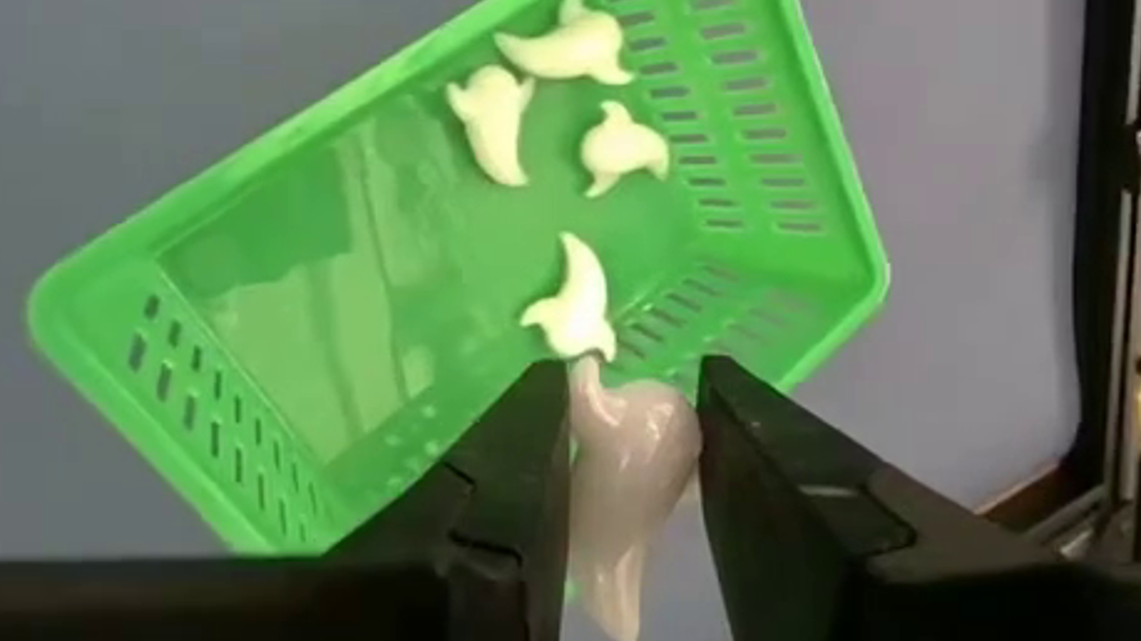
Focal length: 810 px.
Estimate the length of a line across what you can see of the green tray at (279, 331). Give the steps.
Real span ≈ 15.3 cm
Edges: (168, 478), (822, 80)
Span in the image = √((822 - 168)² + (478 - 80)²) = 766 px
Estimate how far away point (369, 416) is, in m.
0.201
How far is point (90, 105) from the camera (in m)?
0.162
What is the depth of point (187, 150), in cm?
17.2
